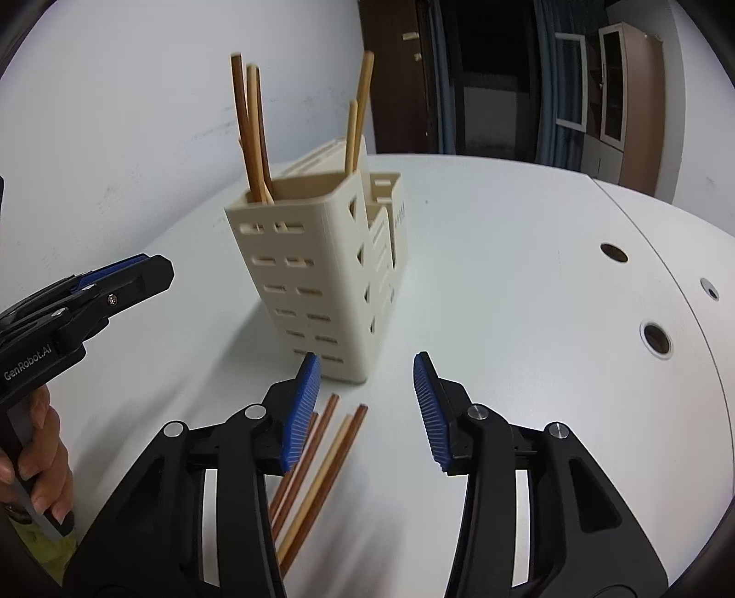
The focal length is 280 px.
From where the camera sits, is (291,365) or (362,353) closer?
(362,353)

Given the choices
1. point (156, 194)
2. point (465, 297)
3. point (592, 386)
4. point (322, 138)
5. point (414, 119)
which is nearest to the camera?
point (592, 386)

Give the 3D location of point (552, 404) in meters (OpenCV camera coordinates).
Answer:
(0.162, 0.097, 0.191)

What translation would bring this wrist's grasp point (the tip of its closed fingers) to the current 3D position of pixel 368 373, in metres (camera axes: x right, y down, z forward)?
(0.002, 0.034, 0.106)

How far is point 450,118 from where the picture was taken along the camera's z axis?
103.20 inches

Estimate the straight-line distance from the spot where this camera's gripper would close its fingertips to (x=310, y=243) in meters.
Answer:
0.07

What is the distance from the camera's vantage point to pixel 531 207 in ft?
1.53

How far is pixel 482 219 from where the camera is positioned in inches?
17.39

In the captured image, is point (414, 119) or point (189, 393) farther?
point (414, 119)

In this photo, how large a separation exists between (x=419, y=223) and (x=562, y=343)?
11.47 inches

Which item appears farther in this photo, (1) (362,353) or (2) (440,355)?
(2) (440,355)

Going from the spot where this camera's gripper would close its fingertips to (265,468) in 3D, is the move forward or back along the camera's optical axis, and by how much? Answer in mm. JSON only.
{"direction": "back", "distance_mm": 64}

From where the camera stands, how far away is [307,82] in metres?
1.21

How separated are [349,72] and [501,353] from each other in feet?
6.95

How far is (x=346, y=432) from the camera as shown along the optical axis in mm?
203

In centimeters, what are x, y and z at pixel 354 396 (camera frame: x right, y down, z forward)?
(-0.9, 8.9, 22.9)

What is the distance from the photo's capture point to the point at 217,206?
2.257 ft

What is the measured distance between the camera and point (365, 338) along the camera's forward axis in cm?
21.4

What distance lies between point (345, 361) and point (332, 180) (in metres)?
0.13

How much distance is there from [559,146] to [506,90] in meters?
1.00

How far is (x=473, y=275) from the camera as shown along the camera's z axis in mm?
333

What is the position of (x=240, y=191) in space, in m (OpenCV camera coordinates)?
(-0.371, -0.299, 0.752)

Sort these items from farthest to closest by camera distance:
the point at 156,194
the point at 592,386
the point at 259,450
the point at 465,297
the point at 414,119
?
the point at 414,119 → the point at 156,194 → the point at 465,297 → the point at 592,386 → the point at 259,450

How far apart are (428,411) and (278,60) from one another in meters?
1.49

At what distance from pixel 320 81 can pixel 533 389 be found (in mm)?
1772

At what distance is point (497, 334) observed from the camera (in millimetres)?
260

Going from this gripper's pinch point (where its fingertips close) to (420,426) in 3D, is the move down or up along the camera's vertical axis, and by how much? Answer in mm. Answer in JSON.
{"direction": "down", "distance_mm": 69}
